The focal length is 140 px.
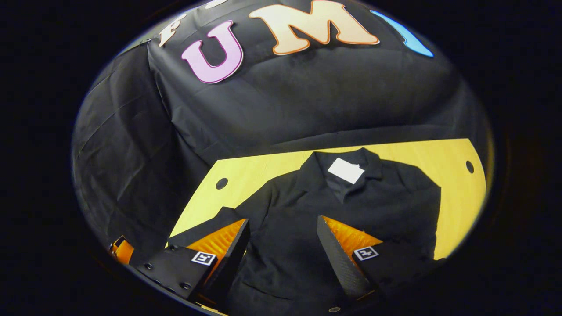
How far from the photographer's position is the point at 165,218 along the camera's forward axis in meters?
0.60

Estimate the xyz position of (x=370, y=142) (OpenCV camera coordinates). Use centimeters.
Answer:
(36.3, -13.2, 47.4)

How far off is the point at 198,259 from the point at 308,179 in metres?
0.30

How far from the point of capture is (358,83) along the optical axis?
1.051ft

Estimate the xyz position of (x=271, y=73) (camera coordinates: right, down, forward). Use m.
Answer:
(-0.020, -0.367, 0.369)

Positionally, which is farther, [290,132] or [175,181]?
[175,181]

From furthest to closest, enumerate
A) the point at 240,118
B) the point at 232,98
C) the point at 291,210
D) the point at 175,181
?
the point at 175,181, the point at 240,118, the point at 232,98, the point at 291,210

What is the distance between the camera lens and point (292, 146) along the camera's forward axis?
0.60m

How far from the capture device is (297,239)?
231mm

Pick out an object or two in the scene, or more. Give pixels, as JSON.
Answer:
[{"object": "counter", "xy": [452, 184]}]

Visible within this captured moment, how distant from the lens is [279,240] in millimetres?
243

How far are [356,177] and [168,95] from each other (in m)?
0.89

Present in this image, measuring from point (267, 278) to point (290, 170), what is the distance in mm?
307

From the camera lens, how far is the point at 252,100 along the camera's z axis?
47.1 centimetres

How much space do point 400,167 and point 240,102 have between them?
571 mm

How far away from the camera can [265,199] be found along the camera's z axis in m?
0.33

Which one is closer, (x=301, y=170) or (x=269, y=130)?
(x=301, y=170)

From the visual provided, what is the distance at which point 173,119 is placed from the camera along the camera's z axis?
60.8cm
